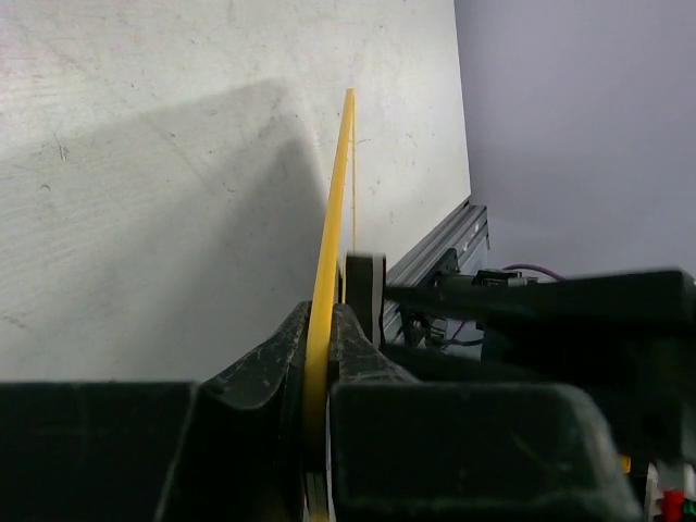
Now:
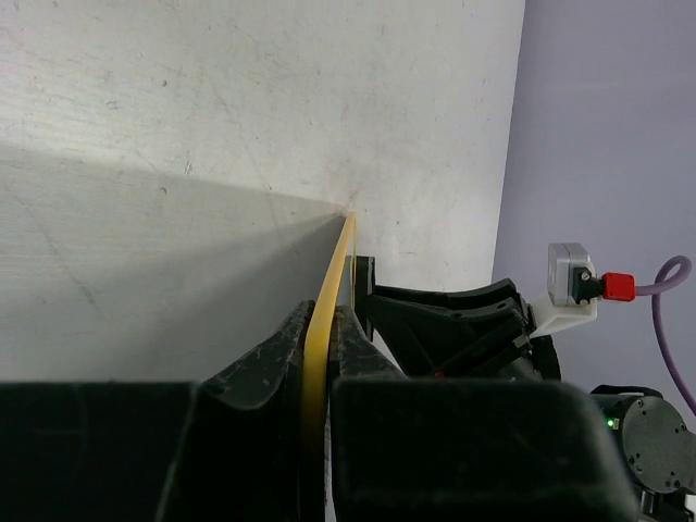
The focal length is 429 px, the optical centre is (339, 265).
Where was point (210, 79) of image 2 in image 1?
[39, 37]
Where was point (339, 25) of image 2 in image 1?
out of view
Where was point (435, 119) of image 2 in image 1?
out of view
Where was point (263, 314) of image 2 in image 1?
[218, 265]
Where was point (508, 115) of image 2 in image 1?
out of view
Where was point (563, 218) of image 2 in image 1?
[529, 41]
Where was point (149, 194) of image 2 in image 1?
[31, 197]
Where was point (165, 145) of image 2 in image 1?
[22, 137]
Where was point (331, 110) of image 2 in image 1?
[212, 16]
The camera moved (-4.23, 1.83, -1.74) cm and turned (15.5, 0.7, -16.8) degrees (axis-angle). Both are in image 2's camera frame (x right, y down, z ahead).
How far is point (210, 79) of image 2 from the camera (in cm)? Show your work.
In image 1: (39, 37)
Lens distortion: small
Corrected for the turn = (39, 37) rotated by (-15.5, -0.7, 16.8) degrees = (122, 101)
Disparity in x = 122 - 210 = -88 px
Pixels from centre = 122 - 339 = -217 px
Depth = (focal length × move right - pixels from centre × move ahead) / disparity = (429 × (-4.23) - (-217) × (-1.74)) / (-88) = (-1814.67 - 377.58) / (-88) = -2192.25 / (-88) = 24.9 cm
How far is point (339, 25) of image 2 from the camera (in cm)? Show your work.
In image 1: out of view, so can't triangulate
Depth ≈ 33.4 cm
